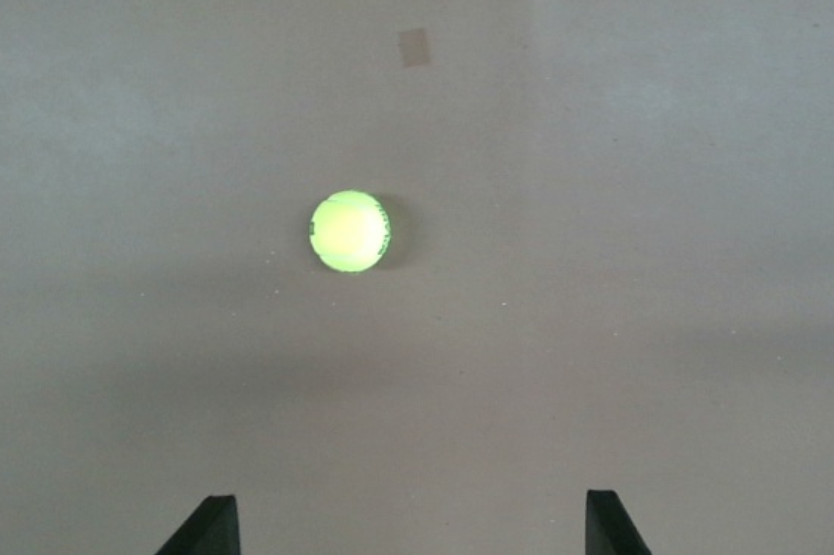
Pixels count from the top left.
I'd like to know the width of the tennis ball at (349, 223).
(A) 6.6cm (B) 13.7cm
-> A
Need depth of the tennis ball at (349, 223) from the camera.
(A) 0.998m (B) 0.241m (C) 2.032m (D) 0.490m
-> D
